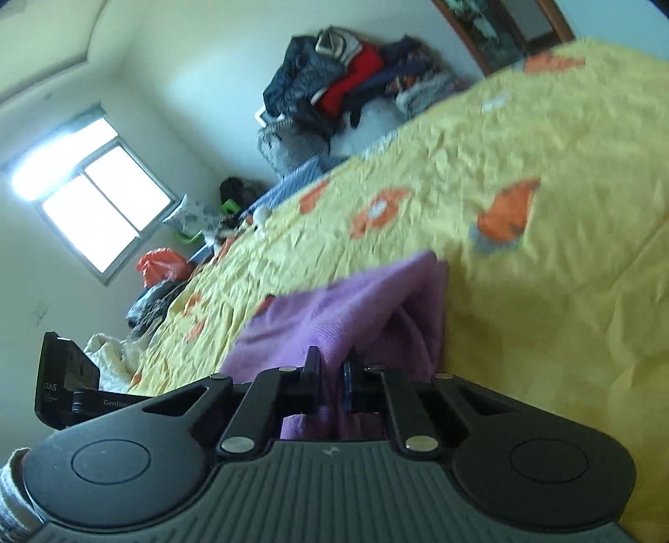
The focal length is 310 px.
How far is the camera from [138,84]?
2357mm

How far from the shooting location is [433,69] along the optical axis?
1.57 meters

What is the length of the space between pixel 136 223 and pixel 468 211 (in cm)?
274.2

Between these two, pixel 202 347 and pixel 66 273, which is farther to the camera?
pixel 66 273

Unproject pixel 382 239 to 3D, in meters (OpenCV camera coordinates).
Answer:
(0.057, -0.047, 0.345)

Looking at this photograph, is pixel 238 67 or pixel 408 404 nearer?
pixel 408 404

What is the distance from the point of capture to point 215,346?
1.555 feet

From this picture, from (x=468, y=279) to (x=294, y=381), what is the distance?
0.535 feet

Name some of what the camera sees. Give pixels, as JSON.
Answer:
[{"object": "window", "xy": [96, 209]}]

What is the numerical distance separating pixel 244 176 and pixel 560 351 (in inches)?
126.14

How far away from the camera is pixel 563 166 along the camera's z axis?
203 mm

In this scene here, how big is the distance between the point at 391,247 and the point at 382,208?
0.324 feet

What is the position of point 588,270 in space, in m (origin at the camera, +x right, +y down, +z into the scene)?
(0.151, -0.006, 0.139)

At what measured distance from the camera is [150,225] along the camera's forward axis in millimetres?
2370

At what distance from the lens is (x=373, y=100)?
172.1cm

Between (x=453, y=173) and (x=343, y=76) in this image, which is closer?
(x=453, y=173)

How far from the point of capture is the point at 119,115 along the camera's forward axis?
227.7 cm

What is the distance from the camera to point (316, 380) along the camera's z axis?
0.312 feet
